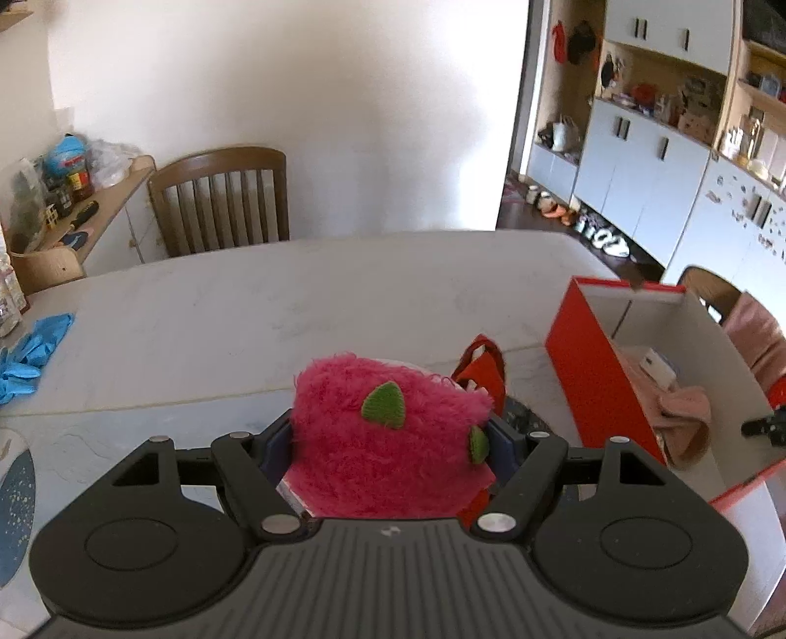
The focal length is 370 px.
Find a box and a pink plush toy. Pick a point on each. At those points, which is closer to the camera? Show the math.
Box: at (585, 364), depth: about 33.9 cm
Pink plush toy: at (387, 438), depth: about 11.3 cm
Compare the depths: 11.3 < 33.9
Closer: pink plush toy
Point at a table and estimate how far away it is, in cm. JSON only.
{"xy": [245, 305], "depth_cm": 46.7}
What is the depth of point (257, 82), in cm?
87.0
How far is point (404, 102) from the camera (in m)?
1.039
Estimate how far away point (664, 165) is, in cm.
150.3
